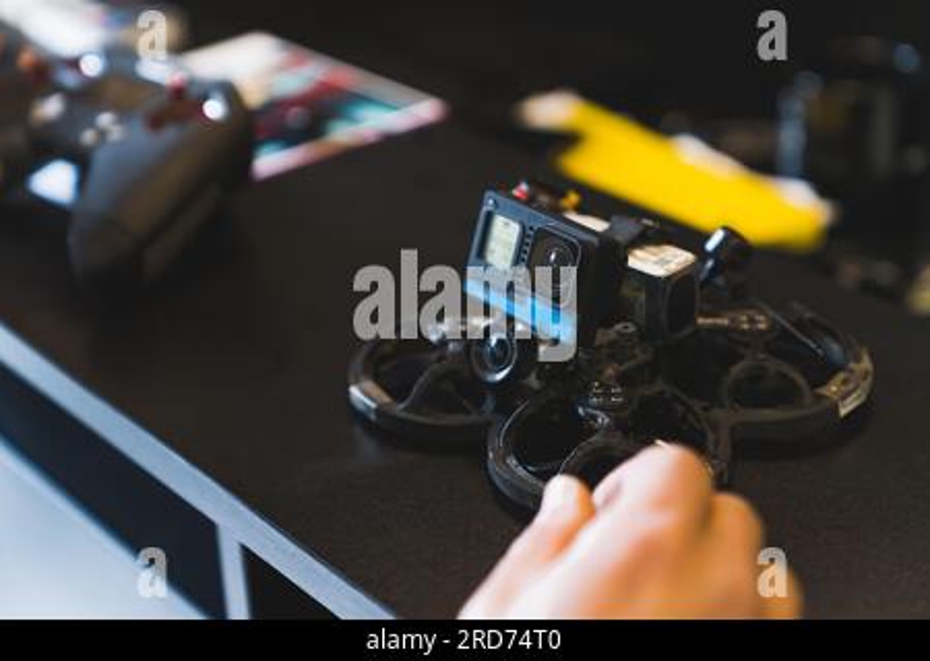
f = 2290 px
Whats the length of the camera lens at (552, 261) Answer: Maybe 31 mm.
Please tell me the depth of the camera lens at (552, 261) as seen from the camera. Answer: Roughly 979 mm.
